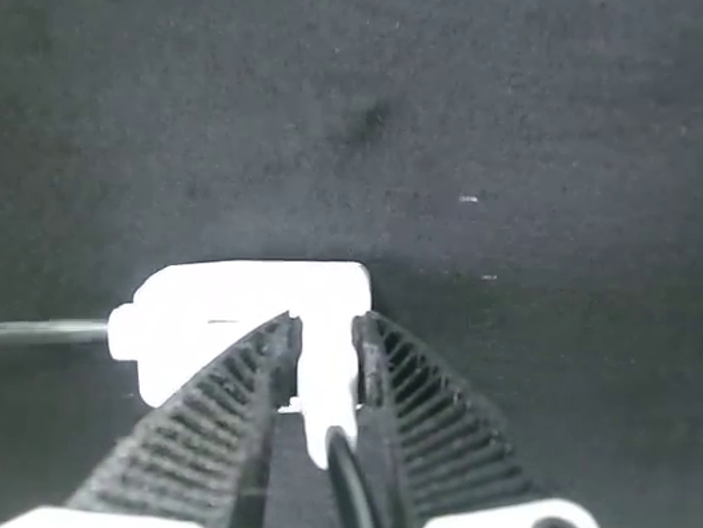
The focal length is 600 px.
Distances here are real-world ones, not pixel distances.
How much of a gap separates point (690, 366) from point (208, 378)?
0.364 ft

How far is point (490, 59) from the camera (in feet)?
0.425

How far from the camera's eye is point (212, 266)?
0.151m

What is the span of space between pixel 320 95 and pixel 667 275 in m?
0.089

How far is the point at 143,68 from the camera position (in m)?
0.139

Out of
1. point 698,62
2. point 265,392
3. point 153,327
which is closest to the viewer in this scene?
point 265,392

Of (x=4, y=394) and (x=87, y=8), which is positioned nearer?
(x=87, y=8)

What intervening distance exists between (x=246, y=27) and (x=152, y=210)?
0.160 ft

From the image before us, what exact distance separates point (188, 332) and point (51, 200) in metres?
0.048

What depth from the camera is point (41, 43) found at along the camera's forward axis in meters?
0.140

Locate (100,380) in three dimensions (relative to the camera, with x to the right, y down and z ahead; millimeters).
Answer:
(-67, 31, 163)

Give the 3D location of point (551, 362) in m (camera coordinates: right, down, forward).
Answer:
(0.048, 0.023, 0.145)

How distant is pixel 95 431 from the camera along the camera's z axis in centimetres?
16.7

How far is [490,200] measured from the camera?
137 millimetres

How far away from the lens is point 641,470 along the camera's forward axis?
0.493 ft

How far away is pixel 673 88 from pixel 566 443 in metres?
0.086

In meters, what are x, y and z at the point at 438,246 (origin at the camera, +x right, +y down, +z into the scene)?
(0.021, -0.004, 0.141)

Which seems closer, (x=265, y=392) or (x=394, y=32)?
(x=265, y=392)

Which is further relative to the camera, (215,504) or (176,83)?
(176,83)

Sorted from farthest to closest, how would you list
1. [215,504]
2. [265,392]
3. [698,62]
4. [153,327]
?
1. [153,327]
2. [698,62]
3. [265,392]
4. [215,504]

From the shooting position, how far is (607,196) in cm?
13.4

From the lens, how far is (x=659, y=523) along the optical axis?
153 millimetres

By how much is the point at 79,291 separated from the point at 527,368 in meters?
0.114
